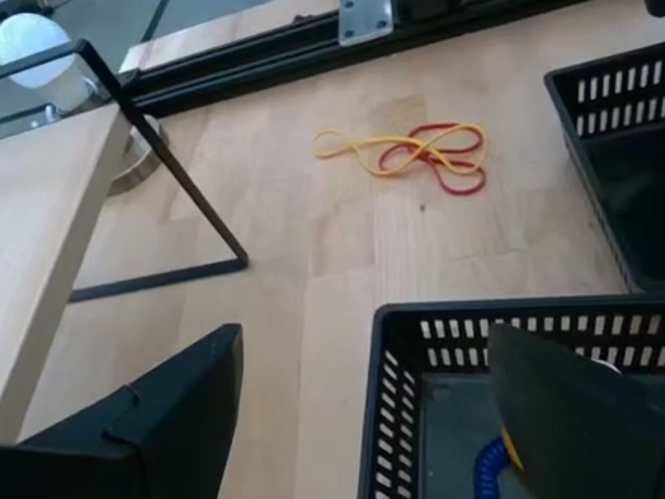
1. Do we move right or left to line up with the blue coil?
right
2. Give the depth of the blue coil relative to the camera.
22.7 centimetres
